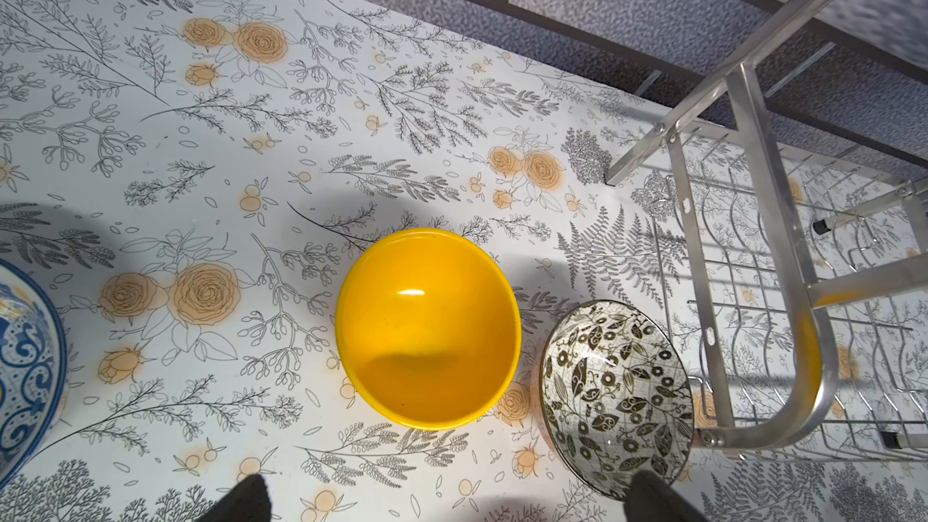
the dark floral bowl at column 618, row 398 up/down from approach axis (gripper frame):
Down 12 cm.
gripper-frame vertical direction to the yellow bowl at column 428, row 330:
Down.
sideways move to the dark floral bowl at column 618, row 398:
Right 13 cm.
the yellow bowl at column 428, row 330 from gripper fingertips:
16 cm.
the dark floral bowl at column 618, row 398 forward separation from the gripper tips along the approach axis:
15 cm.
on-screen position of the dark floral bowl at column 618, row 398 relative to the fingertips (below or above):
Above.
